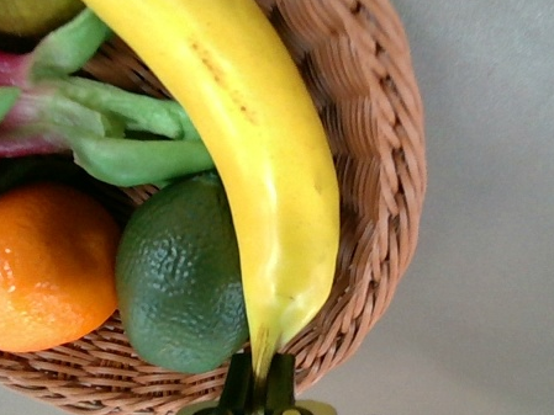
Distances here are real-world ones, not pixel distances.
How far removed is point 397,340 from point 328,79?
16.4cm

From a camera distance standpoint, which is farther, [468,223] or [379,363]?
[379,363]

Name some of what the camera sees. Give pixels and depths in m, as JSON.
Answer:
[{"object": "green fruit", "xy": [181, 277], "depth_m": 0.175}]

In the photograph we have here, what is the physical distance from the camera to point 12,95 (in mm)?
150

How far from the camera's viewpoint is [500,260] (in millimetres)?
238

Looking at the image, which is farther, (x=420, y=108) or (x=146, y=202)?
(x=146, y=202)

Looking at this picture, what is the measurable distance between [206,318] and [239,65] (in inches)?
3.60

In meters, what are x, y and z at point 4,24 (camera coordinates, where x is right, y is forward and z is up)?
(-0.092, 0.163, 0.062)

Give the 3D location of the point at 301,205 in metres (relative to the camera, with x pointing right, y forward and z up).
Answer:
(0.008, 0.154, 0.001)

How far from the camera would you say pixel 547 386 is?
0.882ft

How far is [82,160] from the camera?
0.17m

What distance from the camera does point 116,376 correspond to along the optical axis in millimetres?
230

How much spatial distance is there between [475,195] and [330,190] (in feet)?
0.34

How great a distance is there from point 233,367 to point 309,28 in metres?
0.11

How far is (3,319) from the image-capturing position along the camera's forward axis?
184mm

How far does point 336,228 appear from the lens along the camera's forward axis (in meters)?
0.16

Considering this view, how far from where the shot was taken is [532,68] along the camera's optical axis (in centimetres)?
19.8

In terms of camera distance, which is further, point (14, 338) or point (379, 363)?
point (379, 363)
